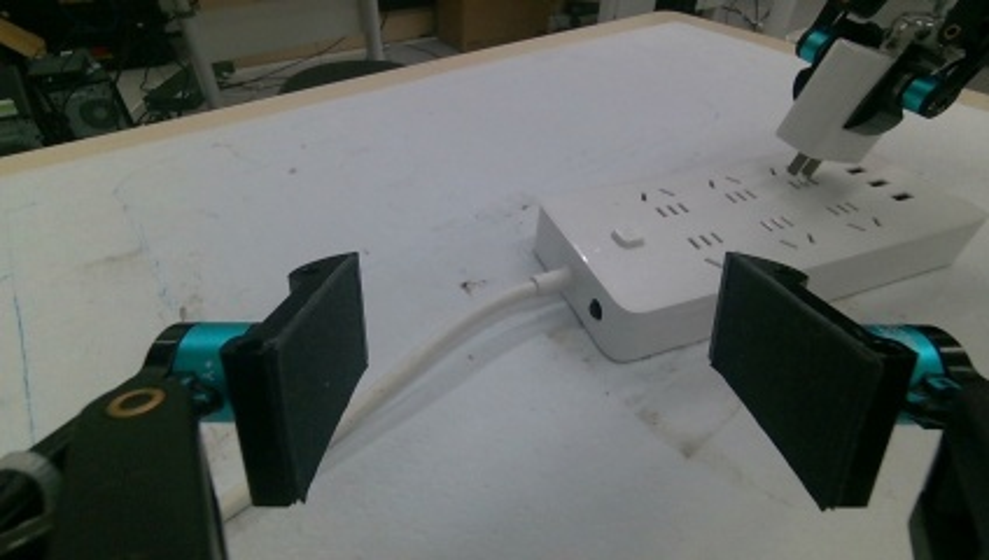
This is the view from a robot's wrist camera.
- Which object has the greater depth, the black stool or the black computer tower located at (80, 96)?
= black computer tower
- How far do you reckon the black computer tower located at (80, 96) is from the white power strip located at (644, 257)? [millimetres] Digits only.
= 1550
